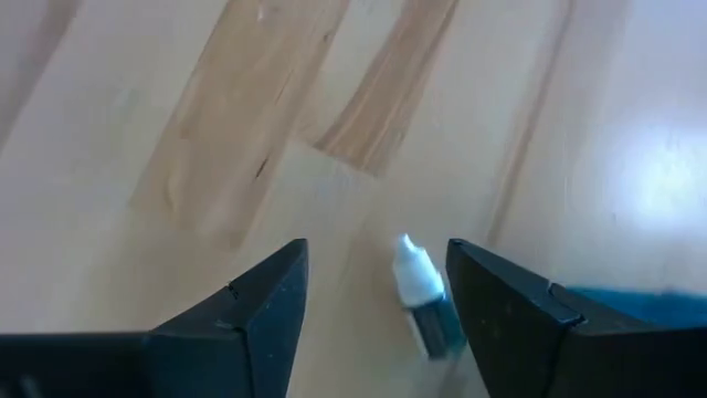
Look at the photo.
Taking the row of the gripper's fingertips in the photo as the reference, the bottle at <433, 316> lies below it.
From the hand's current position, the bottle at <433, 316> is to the right.
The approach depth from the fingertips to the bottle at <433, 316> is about 13 mm.
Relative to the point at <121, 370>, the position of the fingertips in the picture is higher.
